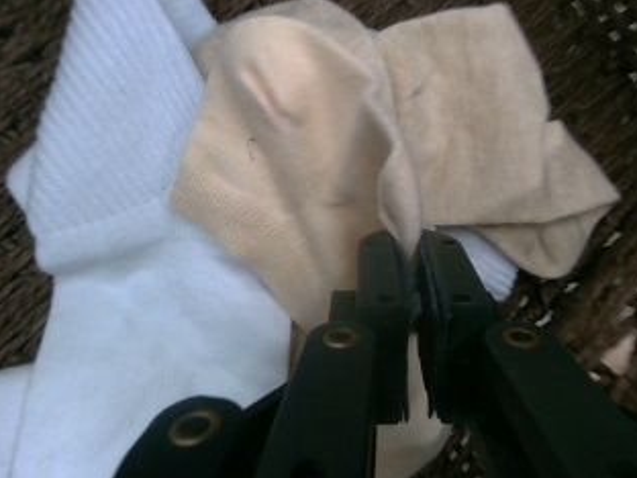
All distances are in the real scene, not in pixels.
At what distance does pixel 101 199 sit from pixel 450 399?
12.0cm

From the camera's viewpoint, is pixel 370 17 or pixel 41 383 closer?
pixel 41 383

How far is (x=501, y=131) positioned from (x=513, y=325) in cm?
11.0

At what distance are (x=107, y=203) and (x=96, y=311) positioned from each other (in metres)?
0.04

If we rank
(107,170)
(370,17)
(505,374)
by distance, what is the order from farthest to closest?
(370,17)
(107,170)
(505,374)

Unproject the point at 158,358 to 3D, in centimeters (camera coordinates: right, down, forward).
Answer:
(-5.3, 4.0, 15.5)

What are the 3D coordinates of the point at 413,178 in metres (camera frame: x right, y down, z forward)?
(0.025, -0.016, 0.115)

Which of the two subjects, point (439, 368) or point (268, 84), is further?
point (268, 84)

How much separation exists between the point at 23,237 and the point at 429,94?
154 millimetres

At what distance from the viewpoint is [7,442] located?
14.4cm

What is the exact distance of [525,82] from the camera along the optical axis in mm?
160

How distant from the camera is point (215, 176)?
5.63 inches

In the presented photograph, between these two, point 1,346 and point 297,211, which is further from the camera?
point 1,346

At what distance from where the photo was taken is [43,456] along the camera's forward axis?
0.14m

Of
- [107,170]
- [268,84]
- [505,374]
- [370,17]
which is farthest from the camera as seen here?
[370,17]

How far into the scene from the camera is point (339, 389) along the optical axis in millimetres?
61

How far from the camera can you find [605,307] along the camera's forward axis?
0.488ft

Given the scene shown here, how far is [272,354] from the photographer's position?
15.4cm

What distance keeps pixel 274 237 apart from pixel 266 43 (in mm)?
53

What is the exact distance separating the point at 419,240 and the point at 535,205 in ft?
0.24

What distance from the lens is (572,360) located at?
62 millimetres

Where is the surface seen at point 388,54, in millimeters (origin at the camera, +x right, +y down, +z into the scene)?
(25, -66, 156)

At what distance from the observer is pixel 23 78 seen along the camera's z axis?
6.44 inches
